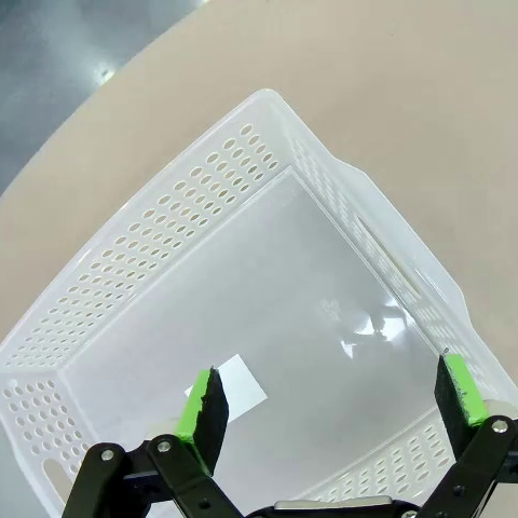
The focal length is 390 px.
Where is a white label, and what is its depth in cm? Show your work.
Pixel: (244, 393)
Edge pixels: (219, 367), (248, 410)
Size in pixels = sqrt((248 - 219)**2 + (410 - 367)**2) = 52 px
True size ~ 3.5 cm
Distance = focal length * true size / size in pixels = 390 * 3.5 / 52 = 26.2 cm
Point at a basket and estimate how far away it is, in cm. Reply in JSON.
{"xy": [260, 261], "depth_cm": 25.4}
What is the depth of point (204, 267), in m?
0.26
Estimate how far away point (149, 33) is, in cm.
134.6
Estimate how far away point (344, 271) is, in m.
0.24
